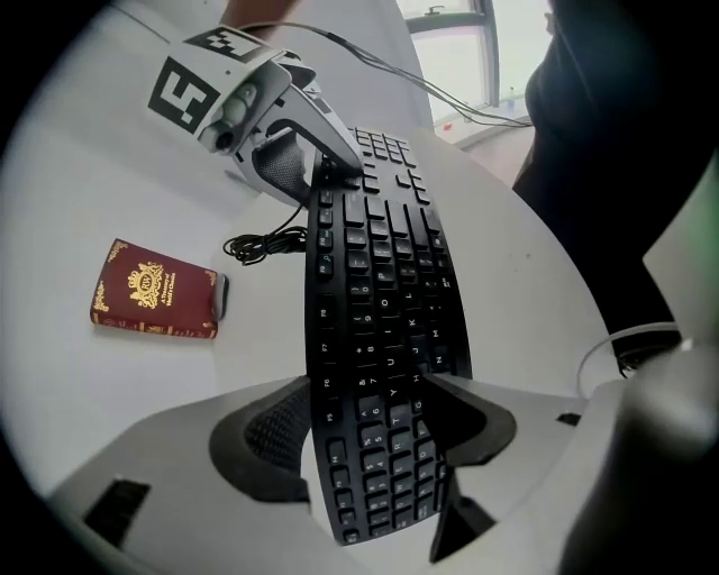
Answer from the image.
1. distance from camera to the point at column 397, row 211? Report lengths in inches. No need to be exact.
5in
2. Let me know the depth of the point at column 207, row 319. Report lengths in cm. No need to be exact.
32cm
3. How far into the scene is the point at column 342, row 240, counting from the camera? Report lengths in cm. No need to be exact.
11cm
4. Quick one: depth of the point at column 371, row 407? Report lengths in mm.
89mm
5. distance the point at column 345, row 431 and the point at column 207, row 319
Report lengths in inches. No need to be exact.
17in
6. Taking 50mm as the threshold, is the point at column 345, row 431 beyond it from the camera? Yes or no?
yes
